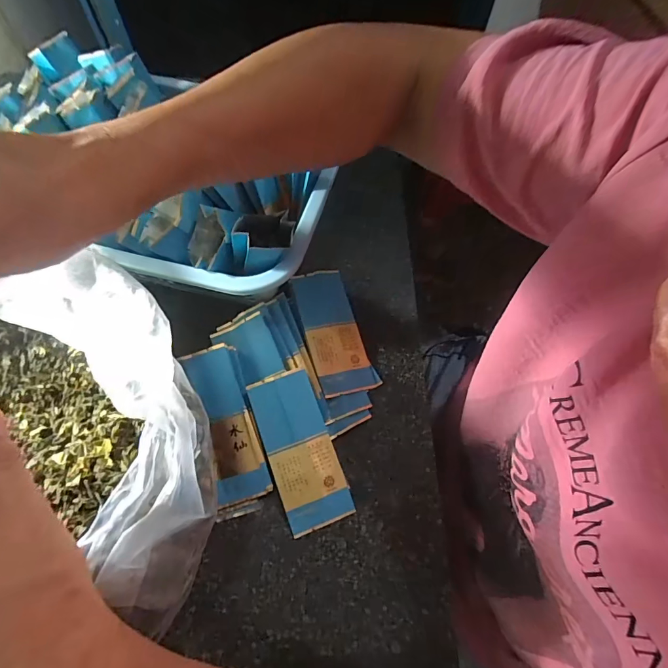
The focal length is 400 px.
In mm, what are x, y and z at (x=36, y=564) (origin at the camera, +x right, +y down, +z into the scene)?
(-131, 101, 174)

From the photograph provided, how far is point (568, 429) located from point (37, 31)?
3.441 feet

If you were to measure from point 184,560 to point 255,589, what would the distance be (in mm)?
101

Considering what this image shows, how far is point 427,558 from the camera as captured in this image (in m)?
0.315

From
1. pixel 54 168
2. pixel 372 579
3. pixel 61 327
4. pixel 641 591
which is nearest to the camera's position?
pixel 54 168

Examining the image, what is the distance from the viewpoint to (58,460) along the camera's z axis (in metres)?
0.241

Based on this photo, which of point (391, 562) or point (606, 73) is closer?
point (606, 73)

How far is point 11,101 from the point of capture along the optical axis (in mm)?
381

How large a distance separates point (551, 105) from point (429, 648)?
1.198ft

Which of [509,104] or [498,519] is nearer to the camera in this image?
[509,104]

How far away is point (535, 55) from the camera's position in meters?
0.233

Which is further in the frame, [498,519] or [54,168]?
[498,519]

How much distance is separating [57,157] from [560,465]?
328 mm

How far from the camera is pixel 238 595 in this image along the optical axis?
30.4 centimetres

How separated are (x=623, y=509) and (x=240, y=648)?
274 mm

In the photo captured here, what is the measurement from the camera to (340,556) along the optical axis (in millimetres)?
316

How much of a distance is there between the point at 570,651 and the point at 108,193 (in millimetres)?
352

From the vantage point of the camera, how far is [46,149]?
0.533 feet

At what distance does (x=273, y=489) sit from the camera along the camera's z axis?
0.329 meters

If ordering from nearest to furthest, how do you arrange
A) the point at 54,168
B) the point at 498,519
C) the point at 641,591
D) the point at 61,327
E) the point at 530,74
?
the point at 54,168, the point at 641,591, the point at 530,74, the point at 61,327, the point at 498,519

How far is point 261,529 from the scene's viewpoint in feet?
1.060

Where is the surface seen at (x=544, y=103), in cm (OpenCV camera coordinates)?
(12.1, -13.3, 22.7)

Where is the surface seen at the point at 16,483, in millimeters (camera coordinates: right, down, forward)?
(-147, 69, 184)
